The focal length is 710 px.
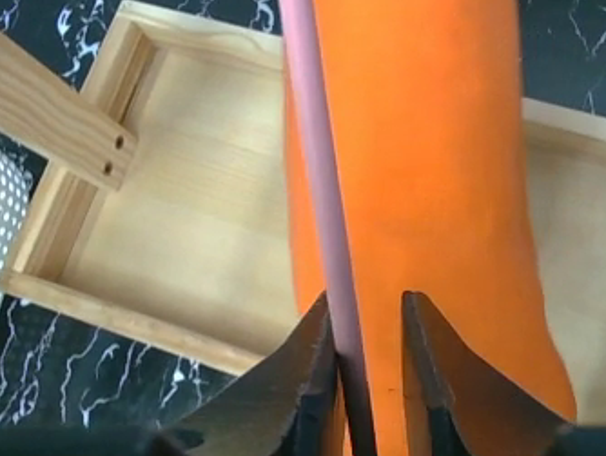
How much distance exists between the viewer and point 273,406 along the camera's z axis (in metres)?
0.09

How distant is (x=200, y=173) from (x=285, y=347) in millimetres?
462

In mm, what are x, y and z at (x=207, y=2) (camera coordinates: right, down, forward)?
(-79, -188, 602)

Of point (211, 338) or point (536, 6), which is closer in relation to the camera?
point (211, 338)

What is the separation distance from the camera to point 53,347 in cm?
56.2

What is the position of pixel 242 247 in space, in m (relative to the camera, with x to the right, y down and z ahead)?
(-0.044, 0.015, 0.539)

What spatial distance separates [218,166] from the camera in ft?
1.83

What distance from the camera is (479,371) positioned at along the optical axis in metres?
0.10

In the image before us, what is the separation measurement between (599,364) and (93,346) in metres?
0.37

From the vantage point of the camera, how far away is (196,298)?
0.54 m

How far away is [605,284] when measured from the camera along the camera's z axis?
470 millimetres

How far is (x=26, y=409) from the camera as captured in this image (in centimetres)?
55.5

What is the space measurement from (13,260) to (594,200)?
0.41 metres

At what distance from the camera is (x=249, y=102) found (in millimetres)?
564

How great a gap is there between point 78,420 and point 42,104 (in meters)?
0.23

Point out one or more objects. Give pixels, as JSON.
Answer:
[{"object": "trousers", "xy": [410, 44]}]
